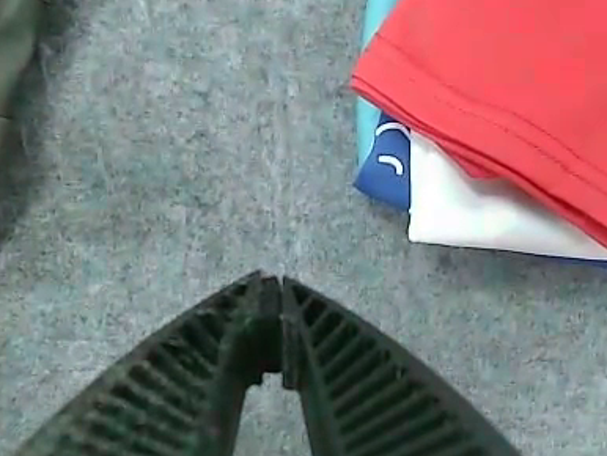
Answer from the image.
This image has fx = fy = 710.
Operator: depth from camera for the spot at (x=335, y=25)
Answer in millimetres. A rough figure will do. Digits only.
Robot: 308
Operator: Please report the distance between the lens and the spot at (x=442, y=172). Answer in millimetres. A rough figure will do. Digits only.
Robot: 272
Operator: As seen in the photo, which lies farther from the camera: the spot at (x=233, y=312) or the spot at (x=219, y=279)?
Robot: spot at (x=219, y=279)
Operator: How far from the spot at (x=442, y=172) is the spot at (x=233, y=312), in millimetres? A rough figure will do. Digits only.
Robot: 165
